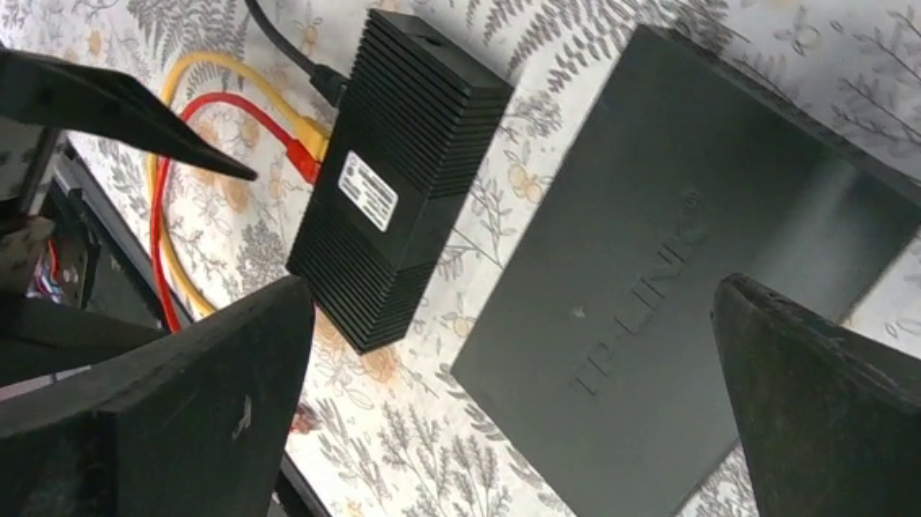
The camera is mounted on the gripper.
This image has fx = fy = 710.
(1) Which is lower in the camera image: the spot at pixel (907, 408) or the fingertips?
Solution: the spot at pixel (907, 408)
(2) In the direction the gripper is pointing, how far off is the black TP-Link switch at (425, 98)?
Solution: 128 mm
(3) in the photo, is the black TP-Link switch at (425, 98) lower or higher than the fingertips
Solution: higher
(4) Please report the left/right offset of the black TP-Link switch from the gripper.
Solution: left: 35 mm
